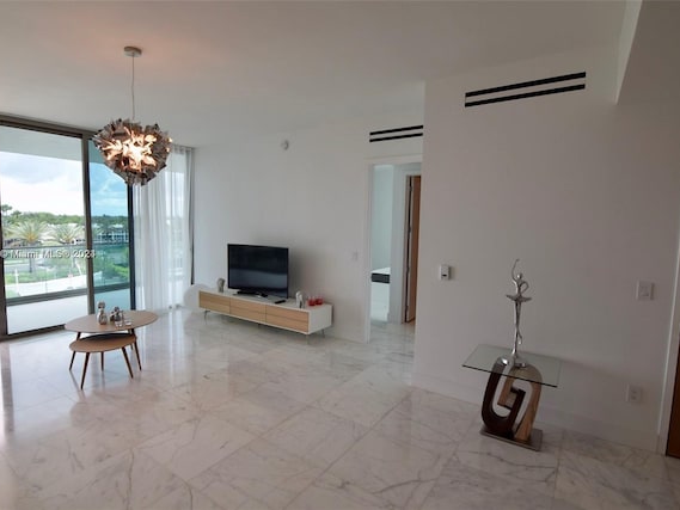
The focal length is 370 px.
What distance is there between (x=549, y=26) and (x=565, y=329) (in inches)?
84.9

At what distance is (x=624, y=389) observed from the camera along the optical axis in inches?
111

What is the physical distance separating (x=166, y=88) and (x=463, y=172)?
115 inches

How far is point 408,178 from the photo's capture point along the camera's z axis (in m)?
5.71

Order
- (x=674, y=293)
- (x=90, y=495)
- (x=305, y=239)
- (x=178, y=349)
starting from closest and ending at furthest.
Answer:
(x=90, y=495), (x=674, y=293), (x=178, y=349), (x=305, y=239)

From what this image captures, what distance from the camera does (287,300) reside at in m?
5.35

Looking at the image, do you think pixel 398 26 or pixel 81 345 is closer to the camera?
pixel 398 26

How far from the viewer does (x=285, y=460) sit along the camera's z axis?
250 centimetres

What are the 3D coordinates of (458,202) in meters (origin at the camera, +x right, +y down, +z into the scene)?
(1.04, -0.47, 3.35)

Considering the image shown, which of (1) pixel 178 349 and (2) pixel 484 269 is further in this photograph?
(1) pixel 178 349

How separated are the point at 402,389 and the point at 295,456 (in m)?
1.40

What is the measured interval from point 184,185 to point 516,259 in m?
5.62

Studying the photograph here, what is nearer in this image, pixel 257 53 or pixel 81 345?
pixel 257 53

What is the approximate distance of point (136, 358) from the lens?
13.4ft

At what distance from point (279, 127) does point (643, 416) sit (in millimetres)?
4855

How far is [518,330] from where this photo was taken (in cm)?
287

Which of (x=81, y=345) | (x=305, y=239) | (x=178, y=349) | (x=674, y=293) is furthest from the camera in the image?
(x=305, y=239)

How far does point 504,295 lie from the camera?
10.4 feet

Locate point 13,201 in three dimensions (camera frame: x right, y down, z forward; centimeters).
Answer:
(-422, -70, 465)

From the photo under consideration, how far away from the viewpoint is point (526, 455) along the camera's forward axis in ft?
8.72

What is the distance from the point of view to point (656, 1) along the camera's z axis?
5.57 feet

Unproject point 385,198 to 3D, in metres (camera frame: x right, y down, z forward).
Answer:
(1.11, -1.39, 9.30)

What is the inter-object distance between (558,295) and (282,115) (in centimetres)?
353
